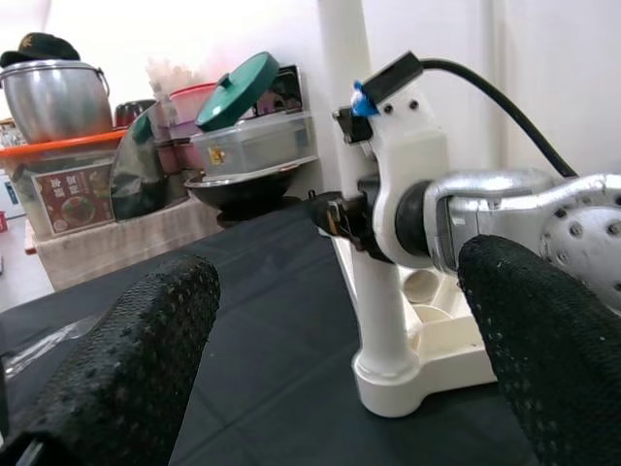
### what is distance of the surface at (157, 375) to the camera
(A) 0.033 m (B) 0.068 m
(B)

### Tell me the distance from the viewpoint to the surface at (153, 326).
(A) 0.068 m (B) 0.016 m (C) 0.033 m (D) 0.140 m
(A)

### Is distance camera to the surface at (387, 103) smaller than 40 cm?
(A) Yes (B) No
(A)

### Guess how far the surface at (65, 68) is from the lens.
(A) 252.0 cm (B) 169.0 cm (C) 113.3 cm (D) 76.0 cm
(C)

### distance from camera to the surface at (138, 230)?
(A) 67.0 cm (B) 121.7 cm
(B)

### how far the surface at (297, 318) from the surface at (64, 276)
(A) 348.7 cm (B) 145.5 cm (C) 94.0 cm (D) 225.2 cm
(C)

